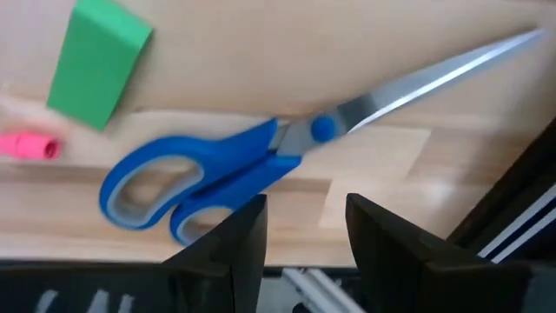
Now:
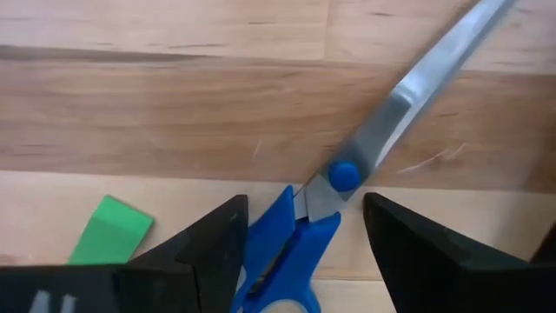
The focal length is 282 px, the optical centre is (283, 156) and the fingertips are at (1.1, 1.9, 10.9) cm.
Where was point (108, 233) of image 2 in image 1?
[99, 40]
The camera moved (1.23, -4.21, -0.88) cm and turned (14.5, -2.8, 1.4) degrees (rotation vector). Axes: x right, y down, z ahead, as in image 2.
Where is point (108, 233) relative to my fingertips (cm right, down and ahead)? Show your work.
In image 1: (99, 40)
Lens distortion: small
Without the rotation = (99, 40) rotated by (-14.5, 2.8, -1.4) degrees = (127, 123)
Disparity in y = 123 - 233 = -110 px
Pixels from centre = 123 - 156 = -33 px
Depth = (focal length * move down - pixels from centre * move ahead) / disparity = (282 * (-4.21) - (-33) * (-0.88)) / (-110) = (-1187.22 - 29.04) / (-110) = -1216.26 / (-110) = 11.1 cm
Right of the camera = (x - centre x) * depth / focal length = (108 - 283) * 11.1 / 282 = -6.9 cm
Down from the camera = (y - centre y) * depth / focal length = (233 - 156) * 11.1 / 282 = 3.0 cm
Offset = (right, down, depth) - fingertips = (-6.9, 3.0, 11.1) - (1.1, 1.9, 10.9) = (-8.0, 1.1, 0.2) cm
Between the fingers? no
